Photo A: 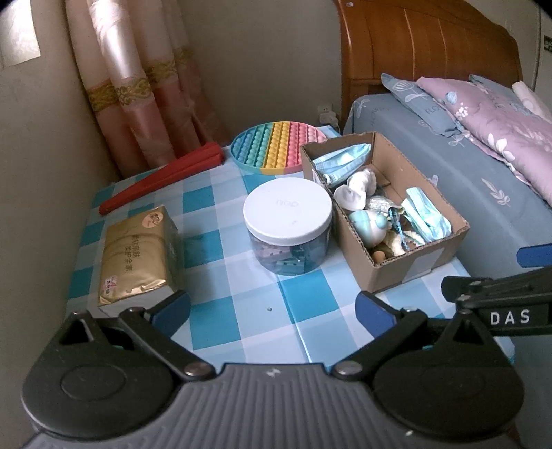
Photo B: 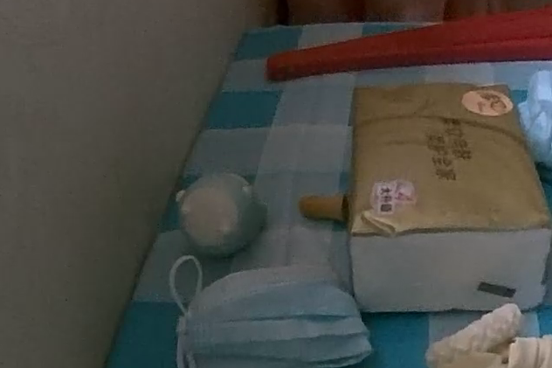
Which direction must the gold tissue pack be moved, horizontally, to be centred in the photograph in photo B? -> left
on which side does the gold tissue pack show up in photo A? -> left
